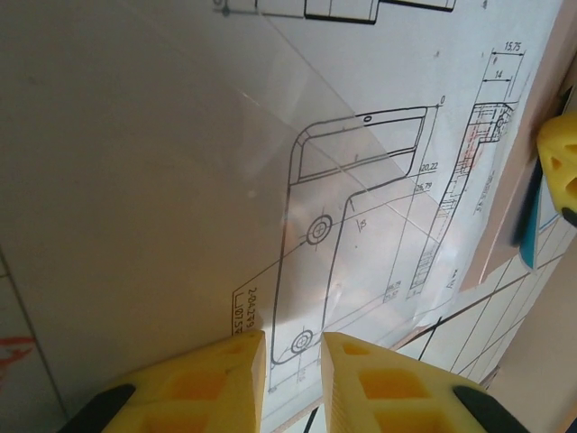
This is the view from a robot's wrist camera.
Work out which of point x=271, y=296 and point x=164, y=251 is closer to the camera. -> point x=164, y=251
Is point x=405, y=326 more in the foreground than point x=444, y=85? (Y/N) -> N
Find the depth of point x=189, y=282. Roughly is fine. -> 7 cm
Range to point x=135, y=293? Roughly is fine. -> 6 cm
